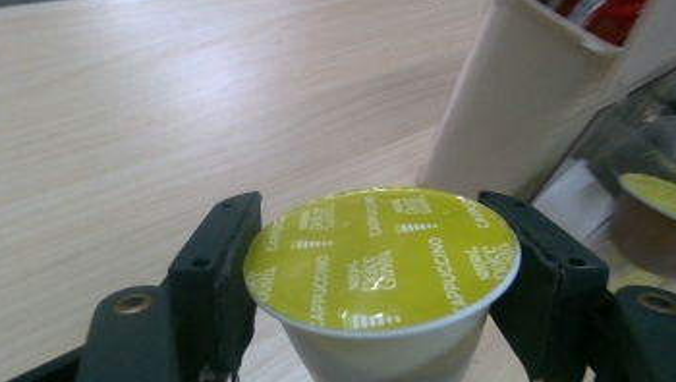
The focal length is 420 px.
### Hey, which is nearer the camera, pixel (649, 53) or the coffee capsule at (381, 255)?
The coffee capsule at (381, 255)

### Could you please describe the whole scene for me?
A dark two-fingered gripper is holding a small white capsule with a yellow-green foil lid printed with the word "Cappuccino". Behind it is a pale wood-grain surface, with an off-white container holding something red at the upper right. Another capsule with a similar green lid is partly visible at the right edge, near some clear plastic.

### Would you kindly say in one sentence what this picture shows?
The picture shows a dark gripper holding a green-lidded cappuccino capsule above a light wood-grain surface.

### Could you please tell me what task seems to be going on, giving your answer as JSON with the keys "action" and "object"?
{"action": "grasping", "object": "cappuccino capsule with a green lid"}

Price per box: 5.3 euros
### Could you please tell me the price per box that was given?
The price per box is 5.3 euros.

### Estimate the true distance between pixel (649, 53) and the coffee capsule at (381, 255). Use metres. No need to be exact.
0.16 m

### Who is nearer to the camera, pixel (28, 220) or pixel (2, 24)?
Pixel (28, 220)

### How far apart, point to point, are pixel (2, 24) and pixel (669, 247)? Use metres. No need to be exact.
0.47 m

